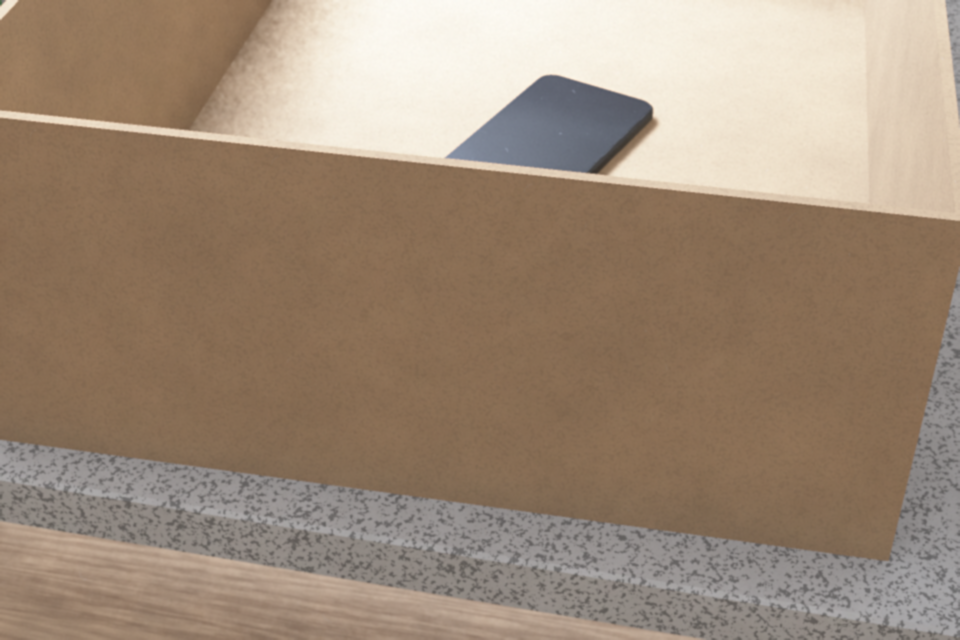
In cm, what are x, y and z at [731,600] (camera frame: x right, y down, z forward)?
(10.2, 11.4, 64.4)

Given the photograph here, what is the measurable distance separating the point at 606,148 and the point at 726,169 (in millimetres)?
69

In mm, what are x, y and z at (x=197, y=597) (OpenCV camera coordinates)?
(-291, 286, 1630)

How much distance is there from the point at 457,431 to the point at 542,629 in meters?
0.982

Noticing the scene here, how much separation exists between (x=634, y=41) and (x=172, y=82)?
30.5 centimetres

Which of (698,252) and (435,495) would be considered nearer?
(698,252)

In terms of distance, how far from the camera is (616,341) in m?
0.616

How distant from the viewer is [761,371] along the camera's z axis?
612 mm

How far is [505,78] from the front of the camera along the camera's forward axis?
97.8cm

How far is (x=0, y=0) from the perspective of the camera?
34.60 inches

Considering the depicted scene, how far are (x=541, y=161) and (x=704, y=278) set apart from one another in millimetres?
308

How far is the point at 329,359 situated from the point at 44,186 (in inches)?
5.19

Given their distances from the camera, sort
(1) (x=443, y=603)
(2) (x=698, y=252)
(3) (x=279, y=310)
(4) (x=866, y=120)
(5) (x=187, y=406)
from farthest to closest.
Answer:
(1) (x=443, y=603), (4) (x=866, y=120), (5) (x=187, y=406), (3) (x=279, y=310), (2) (x=698, y=252)

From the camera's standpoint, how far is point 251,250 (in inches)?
24.48

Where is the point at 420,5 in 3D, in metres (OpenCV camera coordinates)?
(-0.040, -0.210, 1.056)

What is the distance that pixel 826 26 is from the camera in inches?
40.90

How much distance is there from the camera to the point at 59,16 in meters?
0.728

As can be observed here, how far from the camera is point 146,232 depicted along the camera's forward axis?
626 millimetres

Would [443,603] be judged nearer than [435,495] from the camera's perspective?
No

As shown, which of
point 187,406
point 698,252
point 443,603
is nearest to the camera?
point 698,252

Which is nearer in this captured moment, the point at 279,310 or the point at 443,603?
the point at 279,310

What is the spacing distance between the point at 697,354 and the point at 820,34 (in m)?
0.482

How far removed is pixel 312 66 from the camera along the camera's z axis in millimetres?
987
